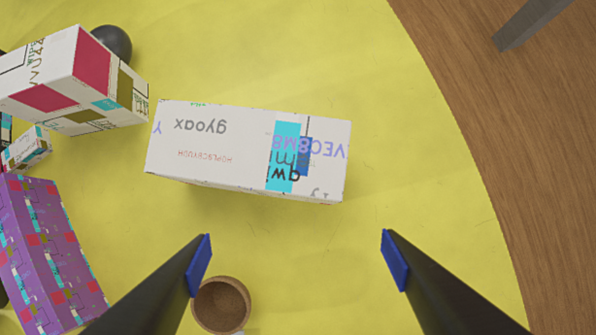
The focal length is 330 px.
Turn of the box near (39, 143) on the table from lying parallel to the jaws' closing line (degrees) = 25
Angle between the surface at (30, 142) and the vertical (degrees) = 90
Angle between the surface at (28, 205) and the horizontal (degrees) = 90
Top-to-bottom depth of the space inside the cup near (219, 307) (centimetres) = 3.3
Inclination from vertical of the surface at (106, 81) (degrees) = 0
